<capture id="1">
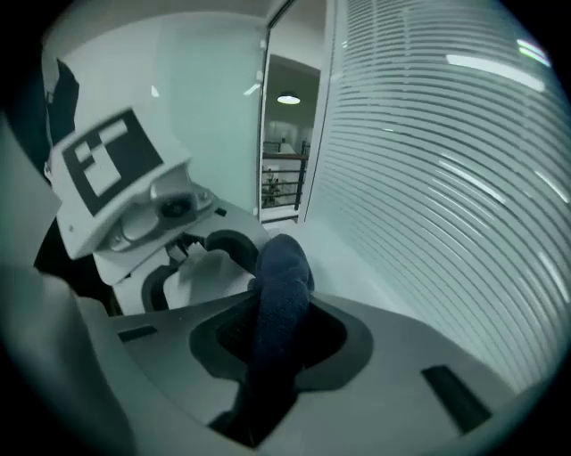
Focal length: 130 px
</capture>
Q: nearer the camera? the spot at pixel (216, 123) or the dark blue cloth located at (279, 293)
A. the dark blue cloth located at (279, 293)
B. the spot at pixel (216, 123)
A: A. the dark blue cloth located at (279, 293)
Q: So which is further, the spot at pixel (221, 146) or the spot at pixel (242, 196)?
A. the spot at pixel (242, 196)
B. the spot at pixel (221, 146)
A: A. the spot at pixel (242, 196)
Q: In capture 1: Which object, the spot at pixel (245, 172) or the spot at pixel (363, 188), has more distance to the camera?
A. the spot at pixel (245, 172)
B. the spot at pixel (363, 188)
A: A. the spot at pixel (245, 172)
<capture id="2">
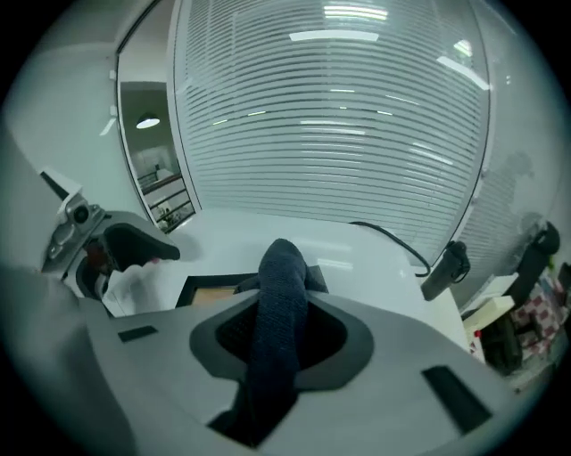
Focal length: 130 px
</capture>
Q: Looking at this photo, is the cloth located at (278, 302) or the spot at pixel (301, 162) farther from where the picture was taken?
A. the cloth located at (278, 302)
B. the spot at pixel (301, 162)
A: B. the spot at pixel (301, 162)
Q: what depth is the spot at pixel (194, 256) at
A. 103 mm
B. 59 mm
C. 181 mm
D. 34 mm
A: C. 181 mm
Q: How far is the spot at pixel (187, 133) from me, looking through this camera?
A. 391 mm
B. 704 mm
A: A. 391 mm
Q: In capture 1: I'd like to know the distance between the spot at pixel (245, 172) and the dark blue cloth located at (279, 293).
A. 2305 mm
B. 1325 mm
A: B. 1325 mm
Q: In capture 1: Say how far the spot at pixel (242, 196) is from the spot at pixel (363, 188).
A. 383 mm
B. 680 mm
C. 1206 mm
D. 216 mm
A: C. 1206 mm
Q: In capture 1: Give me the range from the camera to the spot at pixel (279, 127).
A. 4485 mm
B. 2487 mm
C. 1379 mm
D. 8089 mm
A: B. 2487 mm
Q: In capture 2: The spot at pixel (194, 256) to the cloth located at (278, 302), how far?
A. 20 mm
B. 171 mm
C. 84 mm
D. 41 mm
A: B. 171 mm
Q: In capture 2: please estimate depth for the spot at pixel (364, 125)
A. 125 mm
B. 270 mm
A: B. 270 mm
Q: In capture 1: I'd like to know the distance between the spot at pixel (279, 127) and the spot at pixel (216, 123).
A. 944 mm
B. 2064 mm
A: B. 2064 mm
